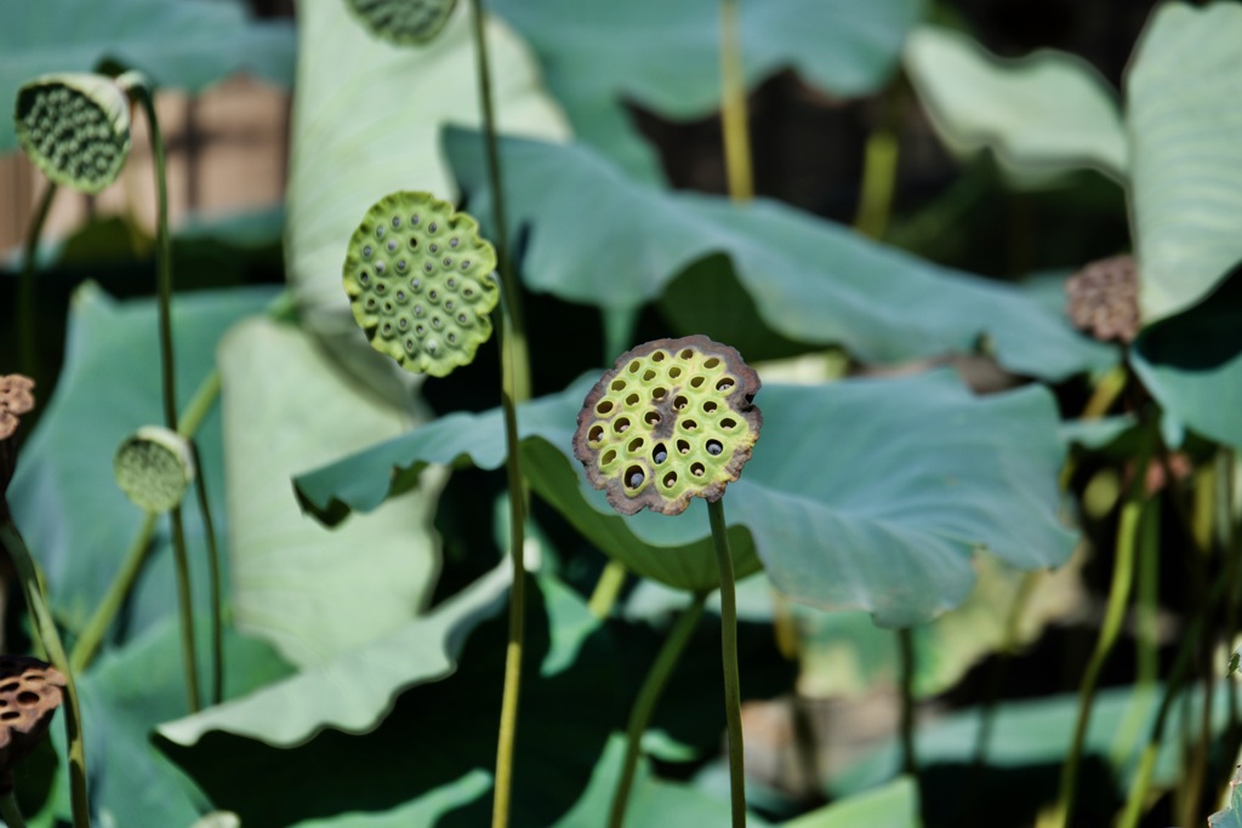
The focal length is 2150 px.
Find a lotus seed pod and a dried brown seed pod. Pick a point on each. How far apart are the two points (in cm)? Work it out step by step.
Lotus seed pod: at (421, 281), depth ≈ 107.6 cm
Dried brown seed pod: at (668, 424), depth ≈ 99.0 cm
Difference in the image plane ≈ 14.1 cm
Depth difference = 107.6 − 99.0 = 8.6 cm
Distance = √(difference in the image plane² + depth difference²) = √(14.1² + 8.6²) = 16.5 cm
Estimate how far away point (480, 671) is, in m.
1.405
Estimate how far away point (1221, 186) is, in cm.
148.2
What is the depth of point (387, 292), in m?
1.086
